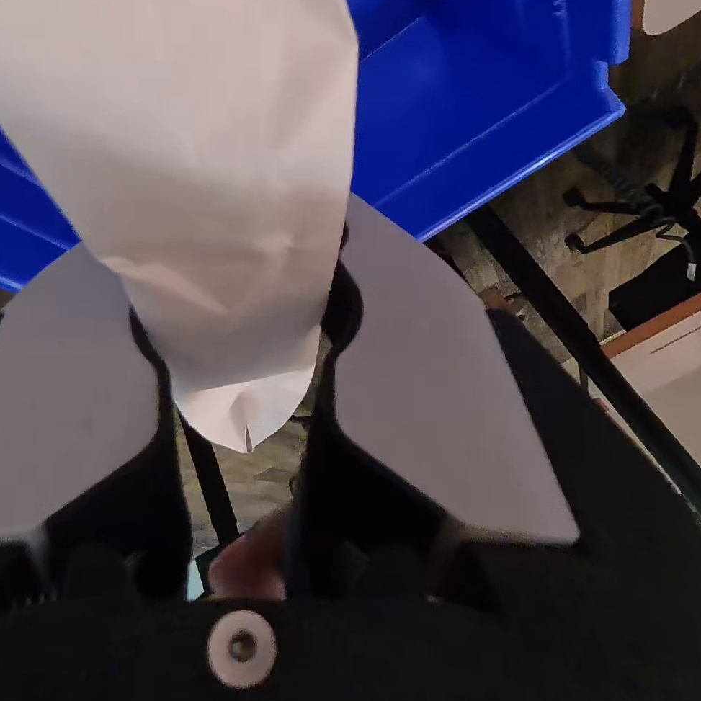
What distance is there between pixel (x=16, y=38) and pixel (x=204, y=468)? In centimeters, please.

204.1cm

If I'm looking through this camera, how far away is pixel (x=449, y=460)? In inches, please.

3.0in

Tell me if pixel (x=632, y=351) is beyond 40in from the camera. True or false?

True

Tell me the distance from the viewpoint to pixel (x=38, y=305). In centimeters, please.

8.7cm

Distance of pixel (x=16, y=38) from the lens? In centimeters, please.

4.7cm

